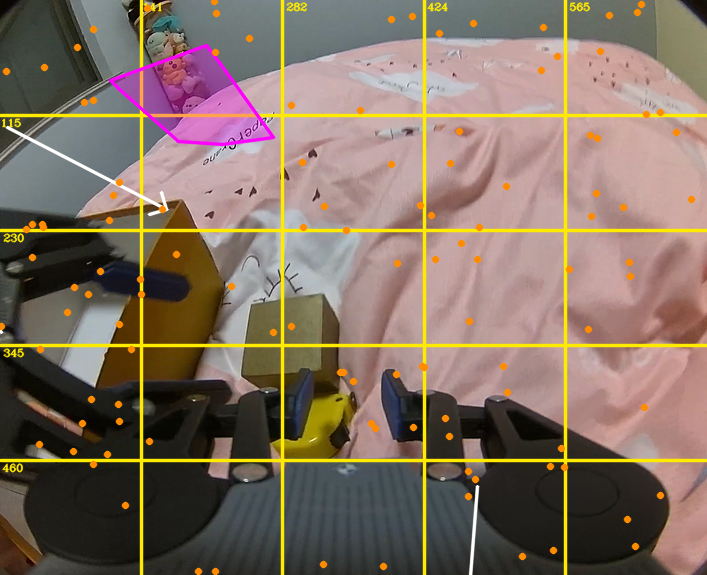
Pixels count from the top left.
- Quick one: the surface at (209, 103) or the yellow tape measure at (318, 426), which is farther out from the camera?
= surface at (209, 103)
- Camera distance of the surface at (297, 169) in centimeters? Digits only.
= 33
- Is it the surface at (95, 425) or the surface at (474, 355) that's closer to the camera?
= surface at (95, 425)
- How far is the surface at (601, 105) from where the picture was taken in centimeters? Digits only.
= 39
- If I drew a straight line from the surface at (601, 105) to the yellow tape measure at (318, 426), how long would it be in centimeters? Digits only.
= 67
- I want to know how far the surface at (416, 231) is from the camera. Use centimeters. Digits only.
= 24
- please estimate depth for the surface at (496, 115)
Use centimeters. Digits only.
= 42
